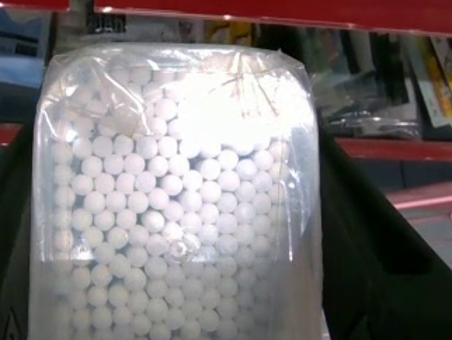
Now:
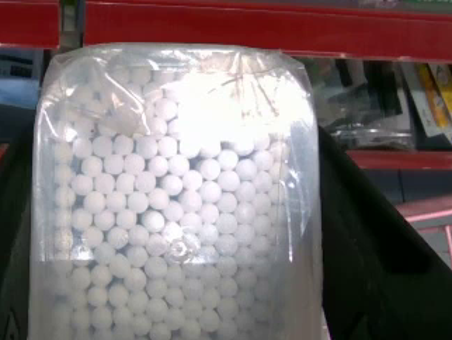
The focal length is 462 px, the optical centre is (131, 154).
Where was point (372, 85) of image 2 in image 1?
[380, 72]
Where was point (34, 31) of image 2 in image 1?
out of view
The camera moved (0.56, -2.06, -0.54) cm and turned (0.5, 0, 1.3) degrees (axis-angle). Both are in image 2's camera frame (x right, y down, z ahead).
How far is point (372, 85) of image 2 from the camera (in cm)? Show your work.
Same point in image 1: (380, 72)
Lens distortion: small
With the camera's turn undone = (380, 72) rotated by (-0.5, 0, -1.3) degrees = (378, 71)
Disparity in y = 71 - 85 = -14 px
Pixels from centre = 71 - 154 = -83 px
Depth = (focal length * move down - pixels from centre * move ahead) / disparity = (462 * (-2.06) - (-83) * (-0.54)) / (-14) = (-951.72 - 44.82) / (-14) = -996.54 / (-14) = 71.2 cm
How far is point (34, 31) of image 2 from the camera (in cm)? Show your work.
Same point in image 1: out of view, so can't triangulate
Depth ≈ 30.0 cm
